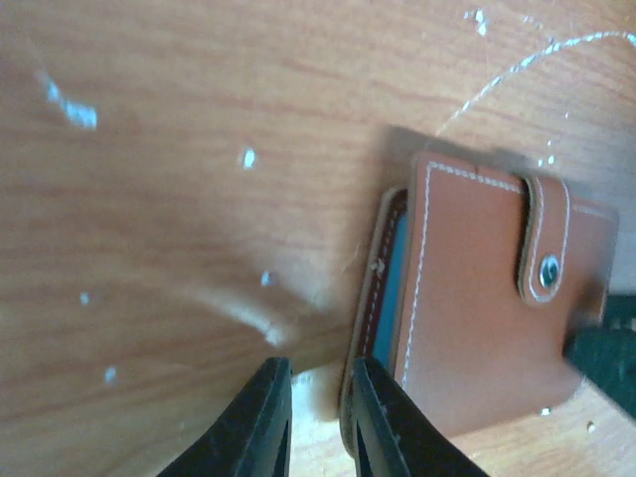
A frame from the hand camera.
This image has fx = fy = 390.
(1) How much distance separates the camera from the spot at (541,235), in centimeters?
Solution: 11.1 centimeters
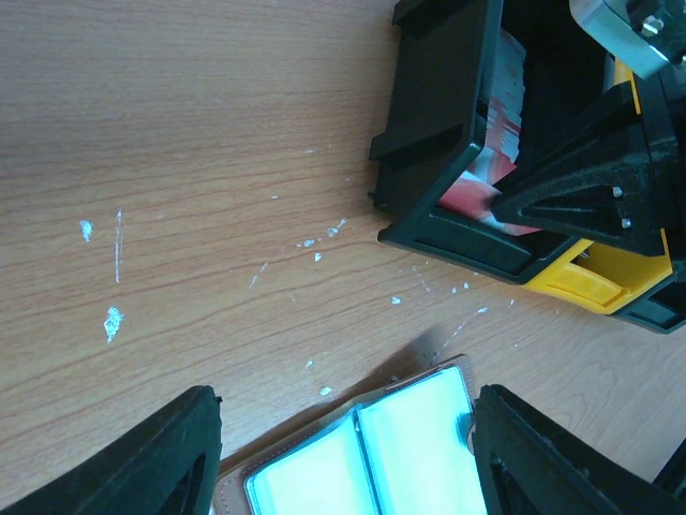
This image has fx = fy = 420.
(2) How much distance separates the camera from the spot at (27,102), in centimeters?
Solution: 15.6 centimeters
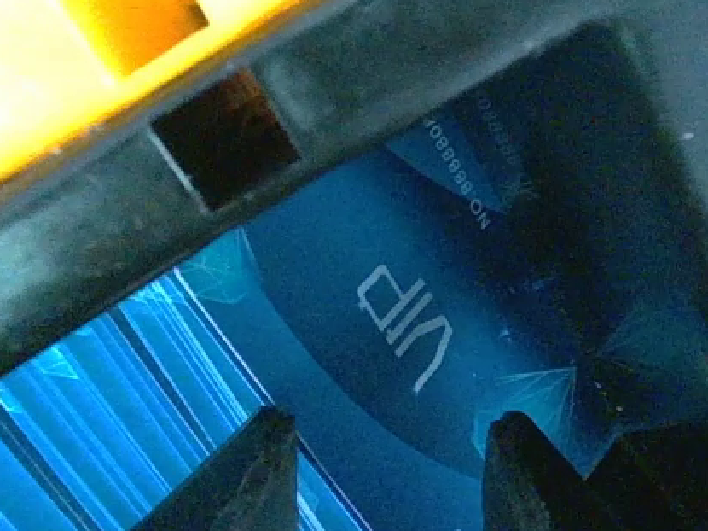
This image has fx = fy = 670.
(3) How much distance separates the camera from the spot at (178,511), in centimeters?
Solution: 6.6 centimeters
